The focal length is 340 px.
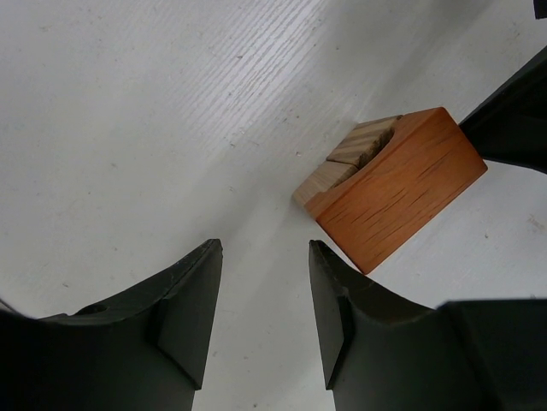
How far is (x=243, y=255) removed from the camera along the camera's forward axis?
0.687 ft

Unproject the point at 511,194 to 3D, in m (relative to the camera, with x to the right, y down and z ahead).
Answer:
(0.153, -0.010, 0.215)

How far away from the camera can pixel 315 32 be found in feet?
0.62

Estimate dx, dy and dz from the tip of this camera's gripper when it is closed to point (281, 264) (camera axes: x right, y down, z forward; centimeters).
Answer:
(0.9, 1.8, 6.3)

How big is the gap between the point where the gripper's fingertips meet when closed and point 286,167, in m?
0.07

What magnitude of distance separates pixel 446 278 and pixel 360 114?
123 millimetres

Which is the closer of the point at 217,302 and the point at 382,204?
the point at 382,204

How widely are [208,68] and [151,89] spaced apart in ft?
0.11

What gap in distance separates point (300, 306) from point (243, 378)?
64 millimetres

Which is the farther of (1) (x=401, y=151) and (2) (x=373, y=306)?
(1) (x=401, y=151)

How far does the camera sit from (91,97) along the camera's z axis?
0.612ft

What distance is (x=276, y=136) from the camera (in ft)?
0.65

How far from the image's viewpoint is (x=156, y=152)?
19.5 centimetres

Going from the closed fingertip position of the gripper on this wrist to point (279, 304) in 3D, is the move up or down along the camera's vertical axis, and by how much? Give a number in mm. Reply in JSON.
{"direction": "down", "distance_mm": 45}

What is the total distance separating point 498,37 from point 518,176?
86 mm

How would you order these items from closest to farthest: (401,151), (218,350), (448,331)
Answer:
(448,331) → (401,151) → (218,350)

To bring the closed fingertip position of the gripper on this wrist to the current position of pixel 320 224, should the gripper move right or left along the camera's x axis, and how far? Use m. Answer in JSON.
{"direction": "right", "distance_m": 0.022}

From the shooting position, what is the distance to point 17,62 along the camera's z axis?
181 mm

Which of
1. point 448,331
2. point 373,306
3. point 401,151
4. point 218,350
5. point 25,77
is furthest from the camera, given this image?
point 218,350

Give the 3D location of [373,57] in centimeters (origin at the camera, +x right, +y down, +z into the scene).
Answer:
(5.7, -8.9, 19.4)

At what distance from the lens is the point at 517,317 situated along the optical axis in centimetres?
3.3

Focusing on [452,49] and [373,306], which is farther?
[452,49]

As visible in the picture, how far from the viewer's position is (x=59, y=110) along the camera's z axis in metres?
0.19

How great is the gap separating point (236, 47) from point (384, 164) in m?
0.12

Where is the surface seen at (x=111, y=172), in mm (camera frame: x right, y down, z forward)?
(-96, -22, 195)

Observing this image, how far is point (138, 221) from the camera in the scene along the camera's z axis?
0.659 feet

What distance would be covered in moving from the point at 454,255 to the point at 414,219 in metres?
0.12
